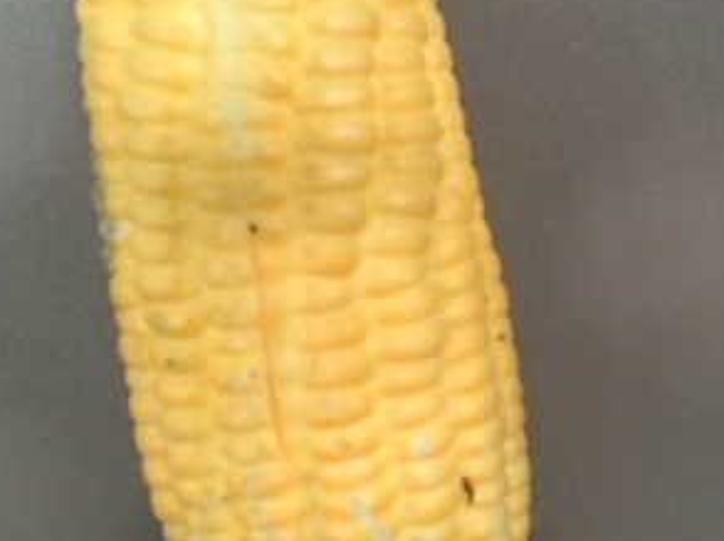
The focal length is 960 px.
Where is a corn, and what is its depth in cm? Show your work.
Location: (310, 292)
Endpoints: (127, 375), (507, 307)
Size in pixels = sqrt((507 - 127)^2 + (375 - 307)^2) = 386 px
True size ≈ 4.7 cm
Depth = focal length * true size / size in pixels = 960 * 4.7 / 386 = 11.7 cm
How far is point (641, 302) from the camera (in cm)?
15.9
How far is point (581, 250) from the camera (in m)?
0.16
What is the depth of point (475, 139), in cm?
15.0
